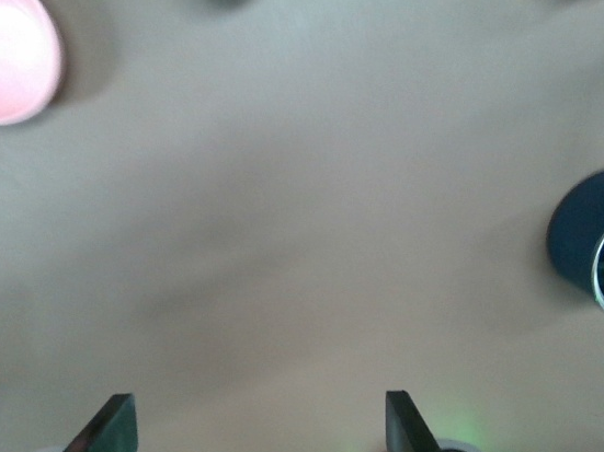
1. gripper to the black pot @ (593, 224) move?? left right up down fwd back
Right 0.336 m, then up 0.045 m, then forward 0.289 m.
